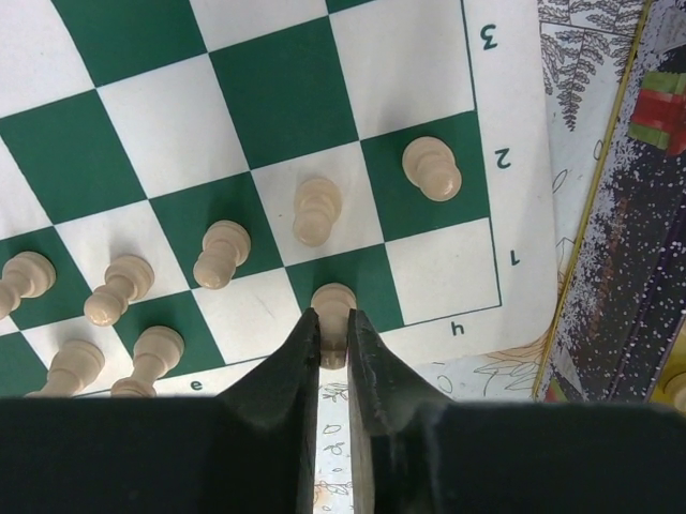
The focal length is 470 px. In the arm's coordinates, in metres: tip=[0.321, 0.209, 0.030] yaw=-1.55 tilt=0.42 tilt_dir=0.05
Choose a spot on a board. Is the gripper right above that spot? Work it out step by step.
Board: pixel (202, 118)
Where the gripper would land: (336, 311)
Offset right in the picture ≈ -0.042 m
Offset up in the picture ≈ 0.060 m
Picture right, in the arm's axes = (cos(yaw), sin(yaw)) = (cos(-1.55), sin(-1.55)) = (0.021, -1.000)
Picture up, in the arm's axes = (-sin(yaw), cos(yaw)) = (1.000, 0.021)
Move = offset right * picture right + offset up * picture up = -0.042 * (0.021, -1.000) + 0.060 * (1.000, 0.021) = (0.059, 0.043) m
New position = tip + move = (0.321, 0.209) + (0.059, 0.043) = (0.380, 0.252) m
Distance to move = sqrt(0.059^2 + 0.043^2) = 0.073 m
Lined up (within 0.02 m)? 0.073 >= 0.02, so no
